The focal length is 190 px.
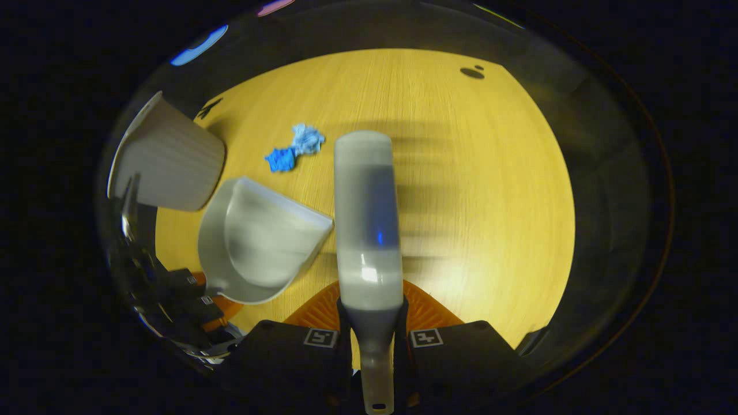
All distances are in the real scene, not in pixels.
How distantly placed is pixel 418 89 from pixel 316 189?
256mm

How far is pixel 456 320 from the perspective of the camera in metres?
0.075

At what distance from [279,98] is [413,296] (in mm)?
433

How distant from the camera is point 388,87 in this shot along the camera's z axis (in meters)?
0.248

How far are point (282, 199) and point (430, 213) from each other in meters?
0.190

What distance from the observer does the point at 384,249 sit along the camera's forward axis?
0.091 meters

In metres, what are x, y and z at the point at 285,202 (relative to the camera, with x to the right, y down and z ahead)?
(-0.113, -0.015, 0.228)

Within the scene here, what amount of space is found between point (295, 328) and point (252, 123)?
0.394 metres

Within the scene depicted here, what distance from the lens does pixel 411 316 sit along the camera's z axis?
0.085 m

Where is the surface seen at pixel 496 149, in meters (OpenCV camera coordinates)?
(0.181, -0.102, 0.205)

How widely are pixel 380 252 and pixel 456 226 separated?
0.141 m

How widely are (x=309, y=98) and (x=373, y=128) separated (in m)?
0.158

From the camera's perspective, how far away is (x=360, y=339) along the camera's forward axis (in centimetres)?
9.2

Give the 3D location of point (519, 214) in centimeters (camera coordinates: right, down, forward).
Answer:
(19.5, 0.3, 18.4)

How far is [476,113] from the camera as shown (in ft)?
0.720

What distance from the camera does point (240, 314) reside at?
0.690 feet

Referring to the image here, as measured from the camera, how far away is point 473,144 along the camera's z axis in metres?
0.211

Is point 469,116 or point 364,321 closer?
point 364,321

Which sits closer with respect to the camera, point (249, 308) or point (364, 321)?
point (364, 321)

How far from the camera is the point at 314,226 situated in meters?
0.220
